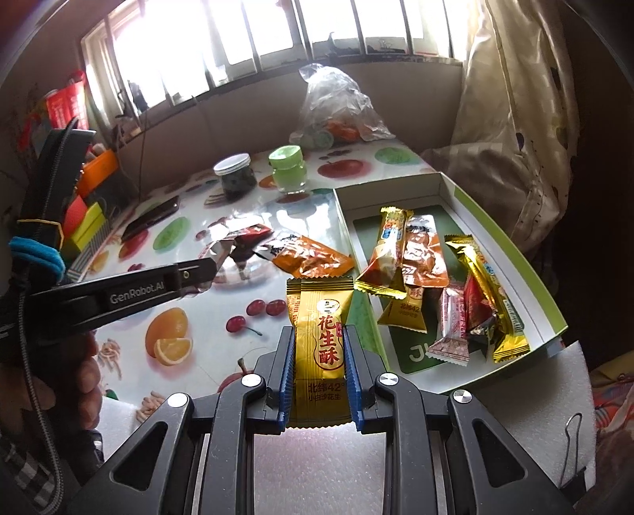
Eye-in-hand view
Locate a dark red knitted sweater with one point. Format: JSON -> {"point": null}
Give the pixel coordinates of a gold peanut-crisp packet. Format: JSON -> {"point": [319, 325]}
